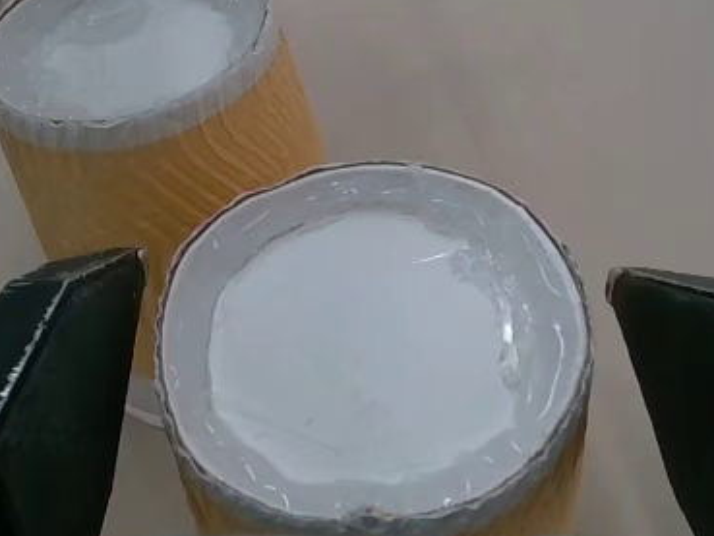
Not the pixel distance, the real one: how far is the surface at <467, 91> from the surface at <240, 535>? [mm] Number only.
181
Determine the distance from the surface at <538, 45> to the surface at <43, 6>. [mm] Number only.
165
How far is the surface at <467, 91> from me, looking through this camera? [mm] Number only.
239
Ranking the surface at <101, 459> and the surface at <43, 6> by distance from the camera, which comes out farther?
surface at <43, 6>
depth of the surface at <347, 180>
[mm] Number only.
107
Which sits further from the lens, the surface at <533, 453> or the surface at <538, 45>?
surface at <538, 45>
Depth estimate for the surface at <240, 535>, please. [mm] Number only.
86
